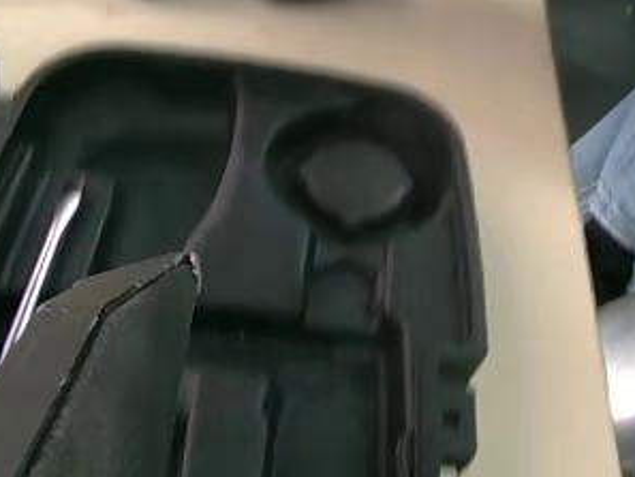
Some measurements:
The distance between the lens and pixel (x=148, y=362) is 8.9 centimeters.
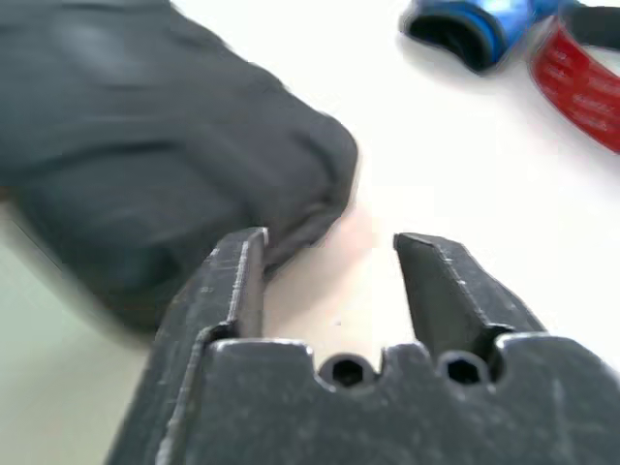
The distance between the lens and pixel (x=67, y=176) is 13.7 centimeters.
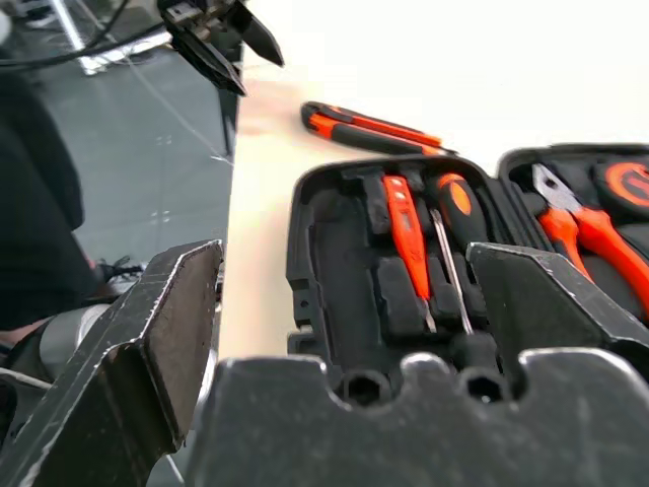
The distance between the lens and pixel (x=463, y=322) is 22.4 centimeters.
